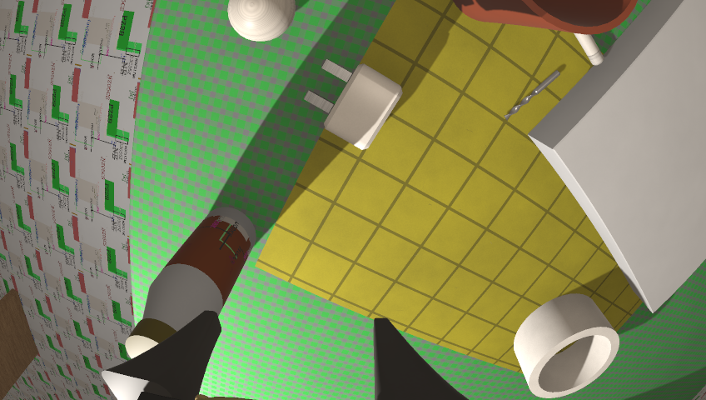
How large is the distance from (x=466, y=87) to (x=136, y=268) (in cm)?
31.1

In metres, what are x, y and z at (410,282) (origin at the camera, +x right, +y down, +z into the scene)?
(0.046, 0.065, 0.281)

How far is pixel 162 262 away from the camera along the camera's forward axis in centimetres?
28.4

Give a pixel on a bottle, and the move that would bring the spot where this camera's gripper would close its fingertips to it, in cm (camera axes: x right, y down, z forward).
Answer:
(195, 277), offset (-6.1, -1.0, 3.7)

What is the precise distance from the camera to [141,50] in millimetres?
1049

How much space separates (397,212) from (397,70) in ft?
0.325

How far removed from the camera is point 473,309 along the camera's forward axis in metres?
0.292

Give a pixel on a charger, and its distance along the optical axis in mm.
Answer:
(358,103), 204 mm

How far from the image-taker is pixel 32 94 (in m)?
1.097

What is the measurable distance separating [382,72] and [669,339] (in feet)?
1.588

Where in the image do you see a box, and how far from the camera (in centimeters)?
(641, 147), 19.0 centimeters

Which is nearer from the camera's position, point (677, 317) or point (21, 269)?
point (677, 317)

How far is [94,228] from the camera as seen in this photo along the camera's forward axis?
134.1cm

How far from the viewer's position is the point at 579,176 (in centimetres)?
20.1

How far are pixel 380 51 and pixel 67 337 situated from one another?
2.528 m

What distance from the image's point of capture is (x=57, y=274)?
4.826 ft

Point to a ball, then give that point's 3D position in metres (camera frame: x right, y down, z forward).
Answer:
(261,17), at (-0.049, -0.097, 0.174)

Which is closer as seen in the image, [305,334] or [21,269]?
[305,334]

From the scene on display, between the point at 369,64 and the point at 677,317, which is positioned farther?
the point at 677,317

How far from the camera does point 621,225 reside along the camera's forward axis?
0.213 m

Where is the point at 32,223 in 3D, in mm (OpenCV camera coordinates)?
(-1642, 122, 1353)
